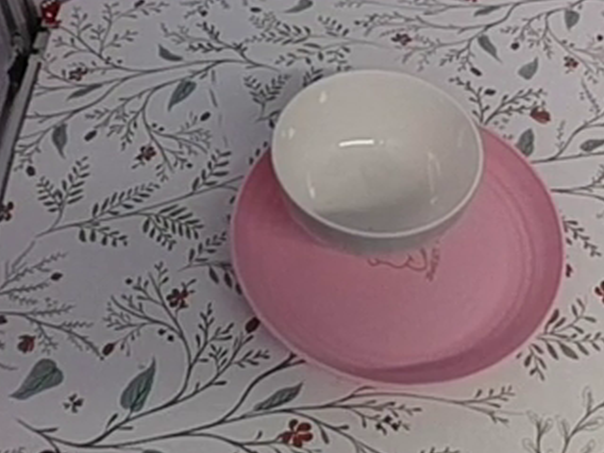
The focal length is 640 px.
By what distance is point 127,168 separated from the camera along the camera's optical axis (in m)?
0.426

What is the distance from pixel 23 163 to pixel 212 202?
0.145 metres

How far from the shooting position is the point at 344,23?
505 mm

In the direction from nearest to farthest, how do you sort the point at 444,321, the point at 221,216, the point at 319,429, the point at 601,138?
1. the point at 319,429
2. the point at 444,321
3. the point at 221,216
4. the point at 601,138

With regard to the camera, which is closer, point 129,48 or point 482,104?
point 482,104

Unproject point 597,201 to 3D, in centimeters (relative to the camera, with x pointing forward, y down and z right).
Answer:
(41.0, -1.5, 20.3)

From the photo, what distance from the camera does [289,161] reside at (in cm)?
35.7

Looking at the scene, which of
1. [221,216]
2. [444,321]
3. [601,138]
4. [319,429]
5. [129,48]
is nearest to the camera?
[319,429]

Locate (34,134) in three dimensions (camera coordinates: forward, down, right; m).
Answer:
(0.443, -0.064, -0.197)

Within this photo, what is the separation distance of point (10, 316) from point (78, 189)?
0.323 ft

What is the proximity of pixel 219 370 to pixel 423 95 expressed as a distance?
198mm

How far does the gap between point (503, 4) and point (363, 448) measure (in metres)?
0.397

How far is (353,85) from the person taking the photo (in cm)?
37.8

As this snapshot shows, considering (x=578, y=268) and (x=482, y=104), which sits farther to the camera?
(x=482, y=104)

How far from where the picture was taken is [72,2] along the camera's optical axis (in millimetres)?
526

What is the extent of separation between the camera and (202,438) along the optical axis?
330 mm

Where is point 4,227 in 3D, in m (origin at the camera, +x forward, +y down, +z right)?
(0.400, 0.003, -0.198)

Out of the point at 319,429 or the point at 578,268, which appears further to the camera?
the point at 578,268

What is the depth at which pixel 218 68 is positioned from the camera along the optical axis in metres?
0.478

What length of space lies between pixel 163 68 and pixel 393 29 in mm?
188

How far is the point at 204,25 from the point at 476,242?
0.924 ft

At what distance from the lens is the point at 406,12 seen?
51.5 centimetres

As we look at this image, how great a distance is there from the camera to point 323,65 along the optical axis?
0.480 m
